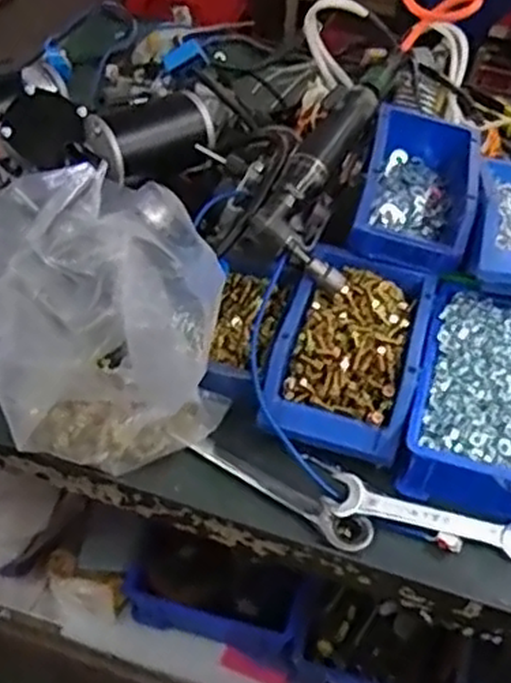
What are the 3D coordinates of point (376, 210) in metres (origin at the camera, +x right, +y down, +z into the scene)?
(0.113, -0.122, 0.702)

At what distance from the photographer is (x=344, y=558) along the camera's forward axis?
0.558m

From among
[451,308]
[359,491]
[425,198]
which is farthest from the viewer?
[425,198]

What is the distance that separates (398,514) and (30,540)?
514 mm

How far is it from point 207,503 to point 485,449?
0.213m

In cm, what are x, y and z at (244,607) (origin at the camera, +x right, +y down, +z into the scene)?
(-1.2, 29.3, 84.6)

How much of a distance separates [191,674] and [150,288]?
21.97 inches

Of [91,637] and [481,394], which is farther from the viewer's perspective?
[91,637]

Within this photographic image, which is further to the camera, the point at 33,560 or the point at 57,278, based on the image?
the point at 33,560

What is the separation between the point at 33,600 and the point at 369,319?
596 millimetres

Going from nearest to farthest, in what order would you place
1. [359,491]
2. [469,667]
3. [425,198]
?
[359,491]
[425,198]
[469,667]

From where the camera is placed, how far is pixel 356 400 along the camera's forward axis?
1.999 feet

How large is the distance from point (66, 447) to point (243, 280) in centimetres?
22.9

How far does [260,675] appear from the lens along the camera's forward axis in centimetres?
89.6

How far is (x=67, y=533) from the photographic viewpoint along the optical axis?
0.950 meters

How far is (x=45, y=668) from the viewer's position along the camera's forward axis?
131.1 centimetres

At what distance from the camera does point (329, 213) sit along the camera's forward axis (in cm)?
71.0

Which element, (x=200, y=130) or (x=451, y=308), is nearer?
(x=451, y=308)

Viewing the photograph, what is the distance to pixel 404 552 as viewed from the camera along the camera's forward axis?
569mm

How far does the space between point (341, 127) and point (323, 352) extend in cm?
22.4

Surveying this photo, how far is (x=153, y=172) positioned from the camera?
74.0 cm

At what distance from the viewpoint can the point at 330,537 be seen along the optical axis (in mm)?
563

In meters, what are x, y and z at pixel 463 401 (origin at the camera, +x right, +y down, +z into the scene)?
(0.160, 0.046, 0.585)
